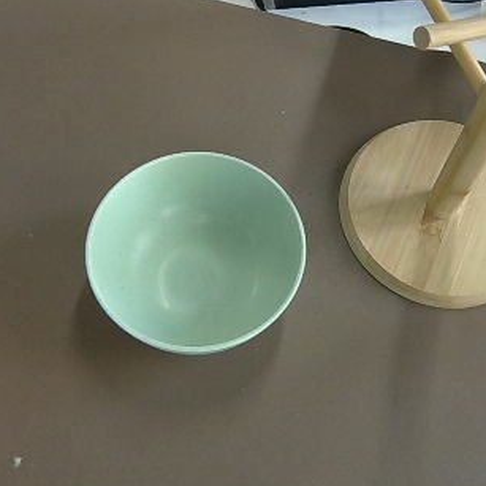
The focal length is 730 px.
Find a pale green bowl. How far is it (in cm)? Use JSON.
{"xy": [195, 249], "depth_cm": 49.6}
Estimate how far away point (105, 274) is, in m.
0.449
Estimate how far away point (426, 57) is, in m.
0.612
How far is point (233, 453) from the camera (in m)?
0.451
